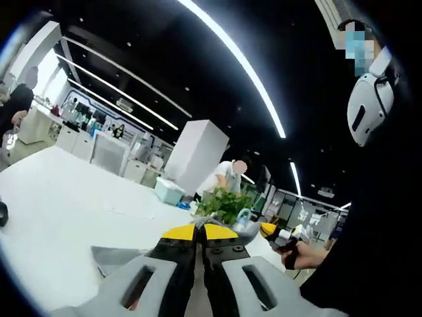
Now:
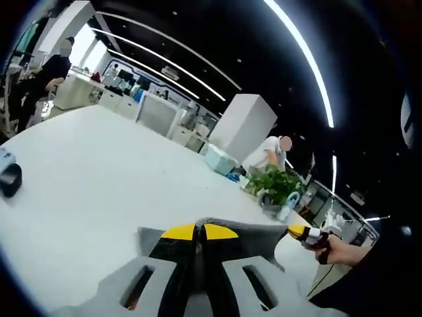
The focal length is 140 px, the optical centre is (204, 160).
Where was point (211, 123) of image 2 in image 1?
[167, 153]
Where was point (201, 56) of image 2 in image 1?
[152, 87]
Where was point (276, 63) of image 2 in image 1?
[223, 87]
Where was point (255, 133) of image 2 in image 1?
[208, 159]
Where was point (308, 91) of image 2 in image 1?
[255, 109]
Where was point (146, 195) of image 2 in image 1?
[98, 229]
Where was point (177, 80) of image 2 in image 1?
[131, 112]
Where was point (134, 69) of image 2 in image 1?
[91, 101]
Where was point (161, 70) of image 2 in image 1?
[116, 103]
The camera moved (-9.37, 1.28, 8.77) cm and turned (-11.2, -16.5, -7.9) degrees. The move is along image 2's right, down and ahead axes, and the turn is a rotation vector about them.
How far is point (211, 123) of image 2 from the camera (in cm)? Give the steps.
Match in image 1: (167, 153)
Lens distortion: small
Without the rotation = (167, 153) rotated by (11.2, 16.5, 7.9) degrees = (211, 123)
Disparity in x = 211 - 211 = 0 px, too small to triangulate
Depth by eye ~ 597.9 cm
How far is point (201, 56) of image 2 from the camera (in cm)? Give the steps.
Match in image 1: (152, 87)
Lens distortion: too large to triangulate
Depth by eye ~ 311.6 cm
